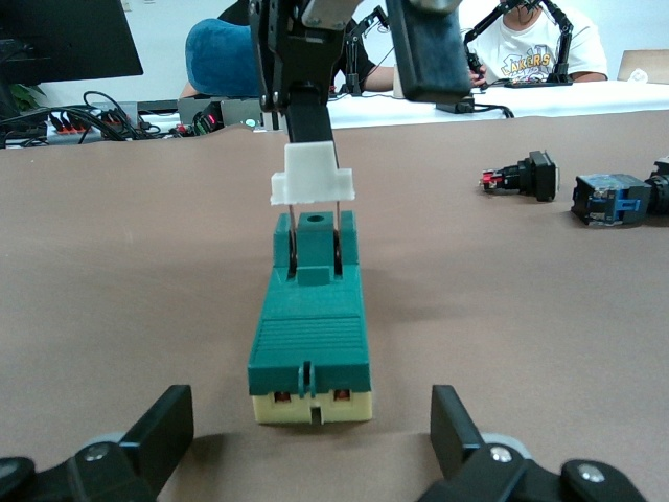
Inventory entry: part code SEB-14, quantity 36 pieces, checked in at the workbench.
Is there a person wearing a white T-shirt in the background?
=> Yes, someone in a white T-shirt is sitting in the background.
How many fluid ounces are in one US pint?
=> 16 US fluid ounces
How much more remote from the camera is point (607, 296) than point (594, 347)? I need it in cm.
=> 3.6cm
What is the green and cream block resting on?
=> The green and cream block is on the brown tabletop.
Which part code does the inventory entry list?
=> SEB-14
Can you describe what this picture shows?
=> A robot arm with a white tip reaches down to a green and cream block on a brown table, with small black and blue electrical-looking parts to the right and people at a white table behind.
Less than 11cm from the camera: is that where the point seen at (310, 324) is? Answer yes or no.
=> no
